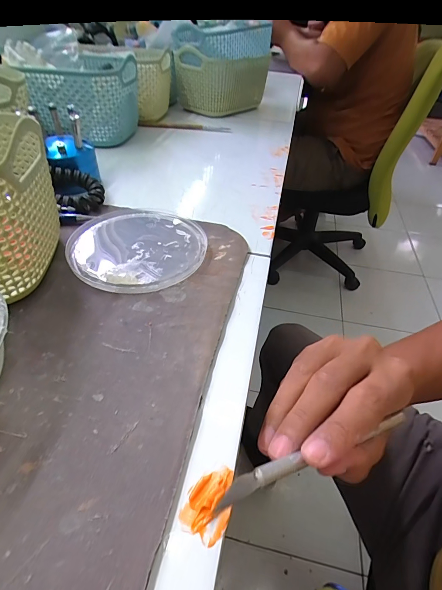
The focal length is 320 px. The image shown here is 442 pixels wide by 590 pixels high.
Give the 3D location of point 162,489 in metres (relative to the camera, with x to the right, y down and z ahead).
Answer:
(-0.024, 0.080, 0.133)

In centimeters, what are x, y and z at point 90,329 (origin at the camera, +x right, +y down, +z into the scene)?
(-7.8, 2.1, 19.4)

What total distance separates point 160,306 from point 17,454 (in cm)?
10.6

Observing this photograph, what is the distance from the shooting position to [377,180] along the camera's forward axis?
1.093m

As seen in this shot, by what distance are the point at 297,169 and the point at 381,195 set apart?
1.009ft

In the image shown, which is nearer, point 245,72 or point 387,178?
point 245,72

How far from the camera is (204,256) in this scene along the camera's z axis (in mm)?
252

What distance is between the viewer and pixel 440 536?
0.344 metres

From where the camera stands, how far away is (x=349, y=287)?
1.413 m

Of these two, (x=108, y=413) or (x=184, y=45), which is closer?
(x=108, y=413)

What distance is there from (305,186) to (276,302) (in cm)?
46.0

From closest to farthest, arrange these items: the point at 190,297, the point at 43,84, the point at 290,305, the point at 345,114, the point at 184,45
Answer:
1. the point at 190,297
2. the point at 43,84
3. the point at 184,45
4. the point at 345,114
5. the point at 290,305

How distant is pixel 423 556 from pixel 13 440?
428mm

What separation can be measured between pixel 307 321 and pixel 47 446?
1.252 metres

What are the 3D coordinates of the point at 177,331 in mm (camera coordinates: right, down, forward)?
(-26, 22, 197)

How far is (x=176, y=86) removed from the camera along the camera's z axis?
0.550 m

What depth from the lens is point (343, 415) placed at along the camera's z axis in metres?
0.162

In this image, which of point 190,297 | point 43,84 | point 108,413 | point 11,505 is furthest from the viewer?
point 43,84

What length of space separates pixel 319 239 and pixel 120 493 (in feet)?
5.227

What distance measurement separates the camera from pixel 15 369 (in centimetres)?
17.1

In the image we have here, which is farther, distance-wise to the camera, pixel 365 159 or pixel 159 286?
pixel 365 159

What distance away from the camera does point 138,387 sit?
0.167 metres

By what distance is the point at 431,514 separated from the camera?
0.371 meters
